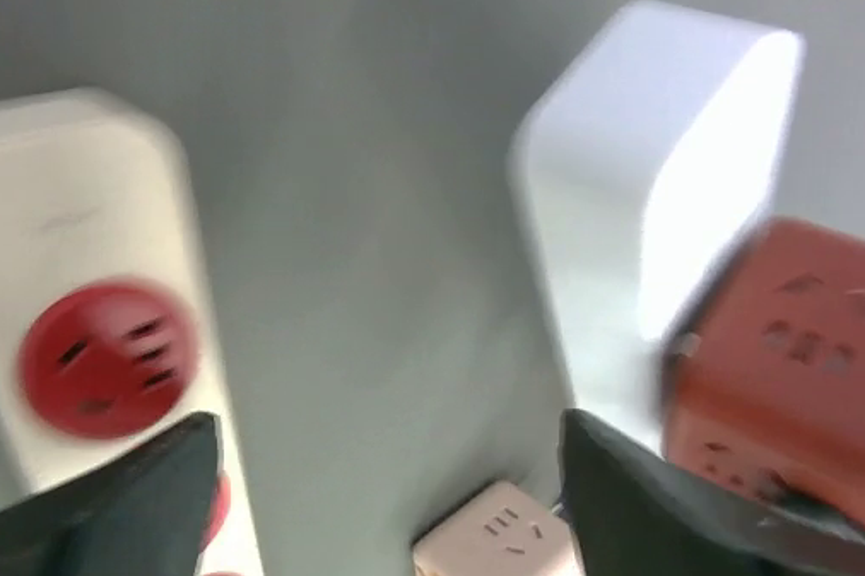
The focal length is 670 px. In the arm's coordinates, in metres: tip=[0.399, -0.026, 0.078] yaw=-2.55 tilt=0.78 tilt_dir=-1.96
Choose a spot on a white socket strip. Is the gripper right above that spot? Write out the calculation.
White socket strip: pixel (35, 199)
Where the gripper would land: (249, 332)
Error right in the picture ≈ -0.054 m
Error up in the picture ≈ 0.054 m
Picture right, in the arm's axes = (cos(yaw), sin(yaw)) = (cos(-2.55), sin(-2.55)) = (-0.830, -0.558)
Picture up, in the arm's axes = (-sin(yaw), cos(yaw)) = (0.558, -0.830)
Move = error right * picture right + error up * picture up = -0.054 * (-0.830, -0.558) + 0.054 * (0.558, -0.830) = (0.075, -0.015) m
Target = tip + move = (0.399, -0.026) + (0.075, -0.015) = (0.474, -0.041) m
Length of the move = sqrt(0.075^2 + (-0.015)^2) = 0.076 m
Lined up (within 0.02 m)? 0.076 >= 0.02, so no
